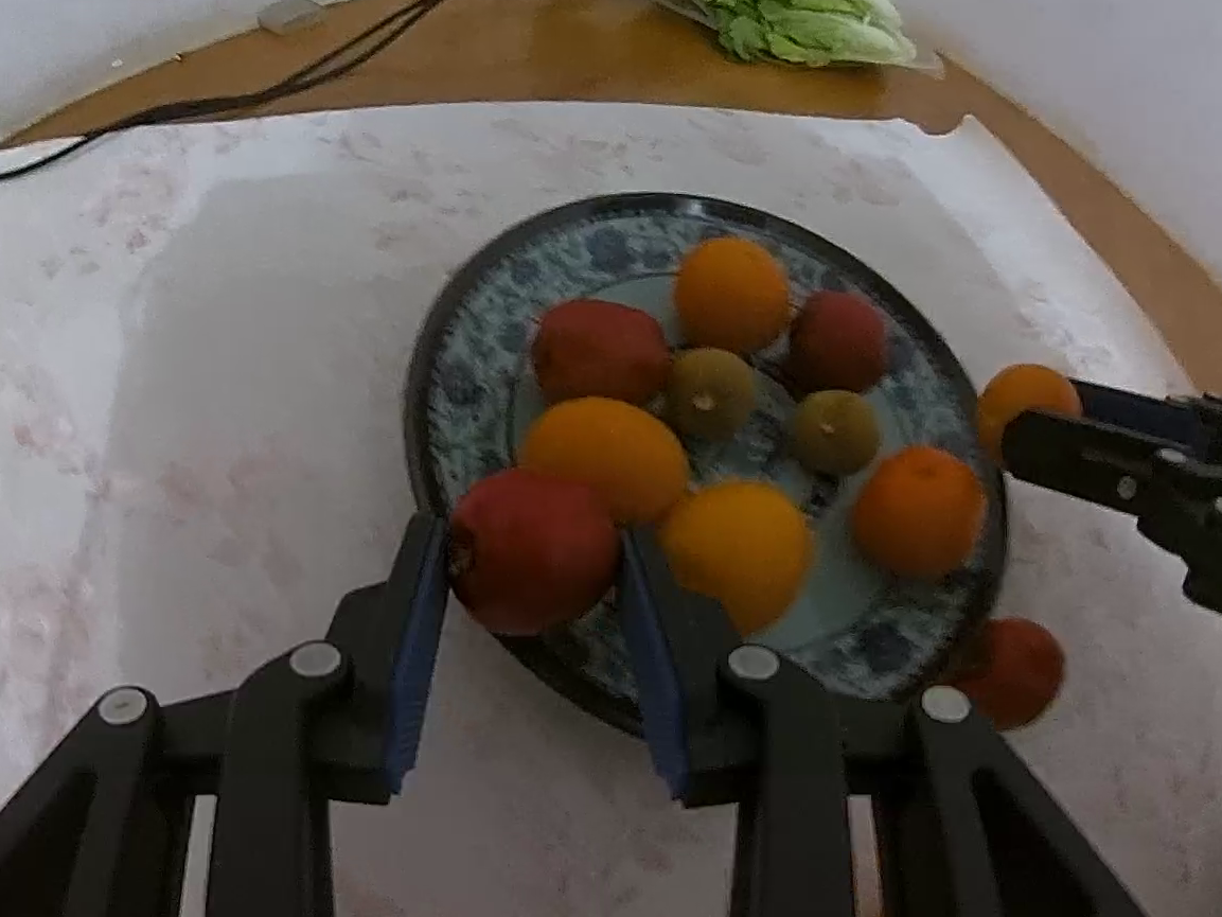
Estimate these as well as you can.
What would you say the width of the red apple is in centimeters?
around 3.0 cm
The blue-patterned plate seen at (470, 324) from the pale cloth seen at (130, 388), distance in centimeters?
around 10.3 cm
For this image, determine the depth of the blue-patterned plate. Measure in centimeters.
around 17.5 cm
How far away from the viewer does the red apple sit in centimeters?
around 10.5 cm
